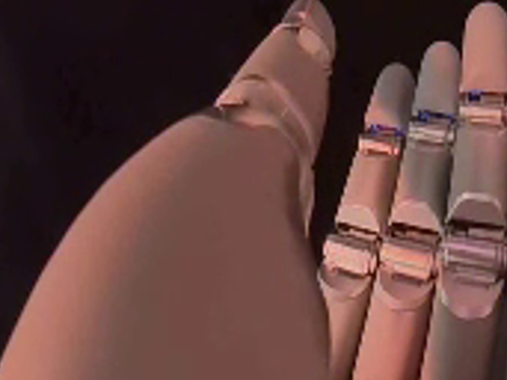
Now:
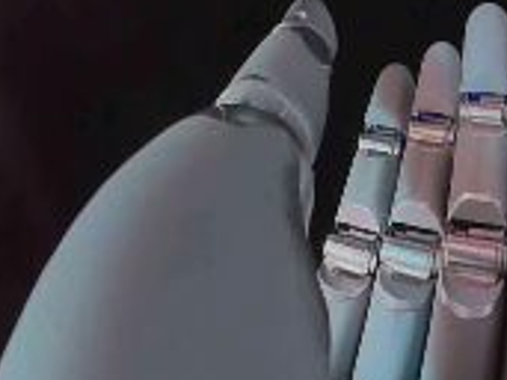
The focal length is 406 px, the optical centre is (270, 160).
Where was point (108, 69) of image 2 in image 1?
[106, 20]
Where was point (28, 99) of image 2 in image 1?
[27, 54]
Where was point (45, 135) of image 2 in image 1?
[46, 87]
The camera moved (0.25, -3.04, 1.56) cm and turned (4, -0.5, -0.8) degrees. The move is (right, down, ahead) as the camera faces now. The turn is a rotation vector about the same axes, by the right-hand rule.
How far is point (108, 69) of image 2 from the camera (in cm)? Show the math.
Same point in image 1: (106, 20)
Lens distortion: too large to triangulate
Depth by eye: about 71.2 cm
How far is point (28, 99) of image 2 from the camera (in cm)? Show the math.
Same point in image 1: (27, 54)
Lens distortion: too large to triangulate
Depth by eye: about 74.9 cm
